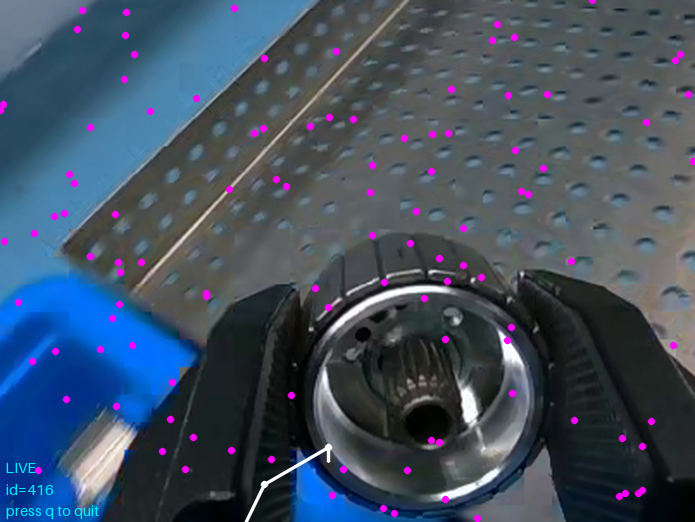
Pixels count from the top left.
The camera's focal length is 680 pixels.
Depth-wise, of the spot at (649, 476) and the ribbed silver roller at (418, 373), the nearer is the spot at (649, 476).
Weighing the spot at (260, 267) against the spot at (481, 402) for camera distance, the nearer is the spot at (481, 402).
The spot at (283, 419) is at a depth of three inches.
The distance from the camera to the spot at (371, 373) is four inches.
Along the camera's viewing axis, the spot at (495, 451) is four inches out.
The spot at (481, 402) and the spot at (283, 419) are one inch apart.
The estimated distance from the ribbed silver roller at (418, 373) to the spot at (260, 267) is eight inches.
